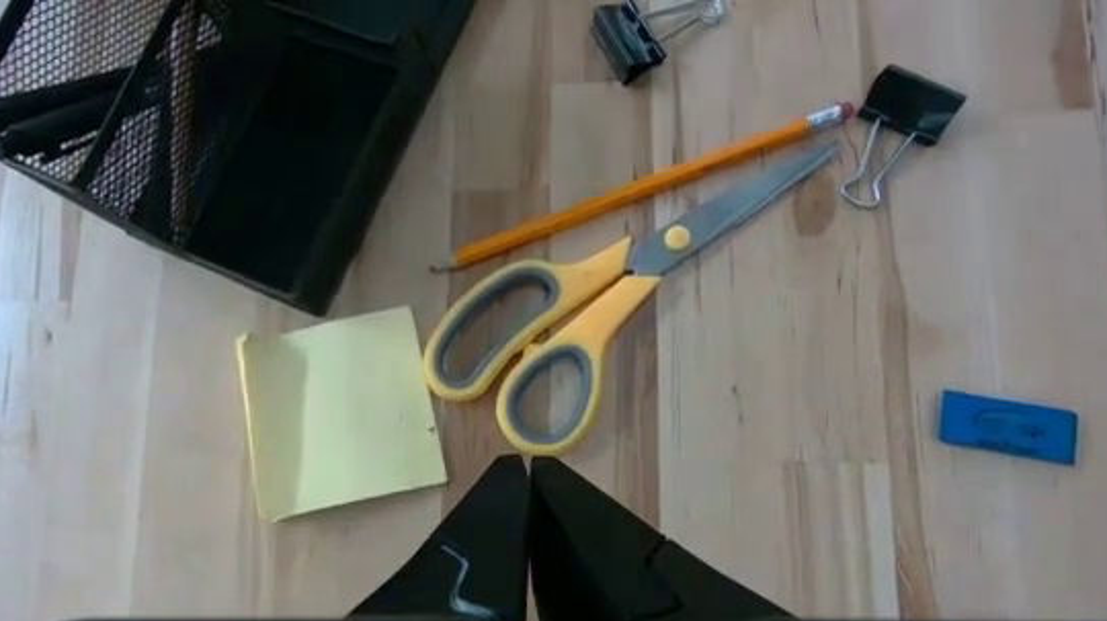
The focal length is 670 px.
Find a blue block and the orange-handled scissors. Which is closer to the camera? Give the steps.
Blue block: pixel (1003, 427), depth ~ 24.8 cm
Orange-handled scissors: pixel (618, 277), depth ~ 27.4 cm
Depths: 24.8 < 27.4
Closer to the camera: blue block
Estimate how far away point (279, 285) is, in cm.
26.0
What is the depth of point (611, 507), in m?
0.084
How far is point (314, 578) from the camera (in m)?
0.274
